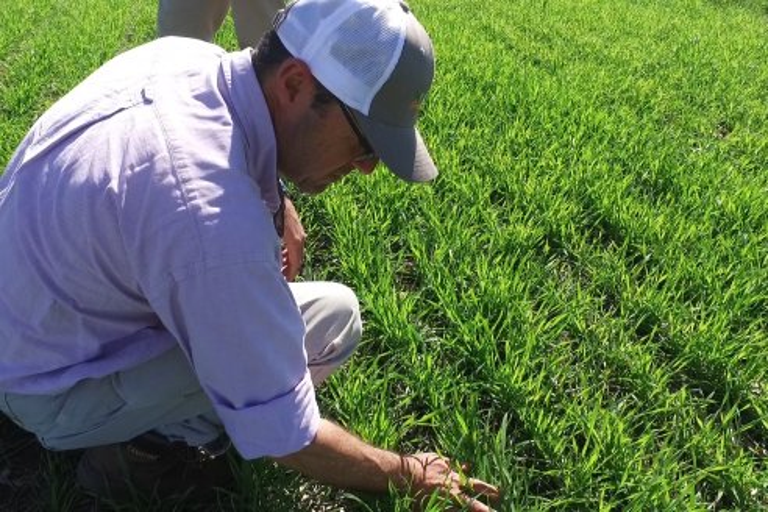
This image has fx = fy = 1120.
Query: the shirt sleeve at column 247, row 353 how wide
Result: Approximately 0.16 metres.
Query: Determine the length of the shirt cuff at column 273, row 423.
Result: Best guess, 0.13 metres.
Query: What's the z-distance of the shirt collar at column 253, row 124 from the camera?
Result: 1.64 metres from the camera.
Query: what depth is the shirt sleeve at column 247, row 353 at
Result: About 1.56 metres.
